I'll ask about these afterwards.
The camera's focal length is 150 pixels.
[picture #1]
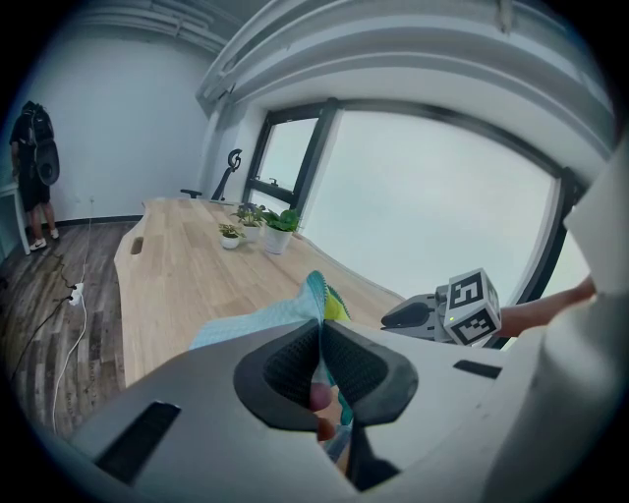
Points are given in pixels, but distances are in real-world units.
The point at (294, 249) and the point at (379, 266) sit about 0.612 m from each other.
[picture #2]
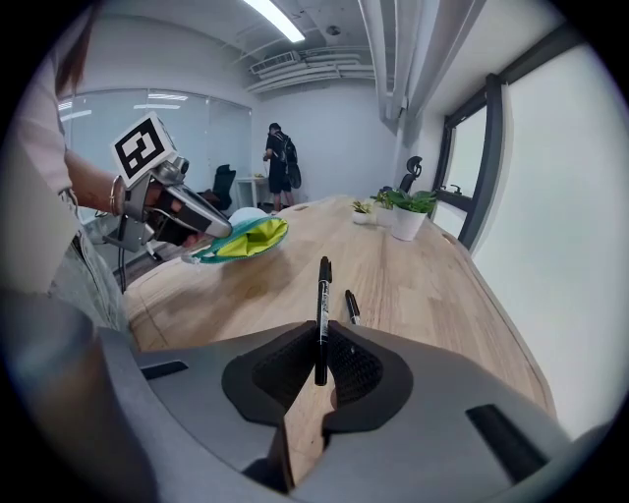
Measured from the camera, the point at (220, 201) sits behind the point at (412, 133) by 0.470 m.
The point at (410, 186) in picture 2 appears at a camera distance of 1.393 m.
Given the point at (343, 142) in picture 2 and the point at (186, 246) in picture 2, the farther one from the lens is the point at (343, 142) in picture 2.
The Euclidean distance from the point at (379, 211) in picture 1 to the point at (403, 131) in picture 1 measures 0.563 m.
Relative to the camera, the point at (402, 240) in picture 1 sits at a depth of 0.845 m.
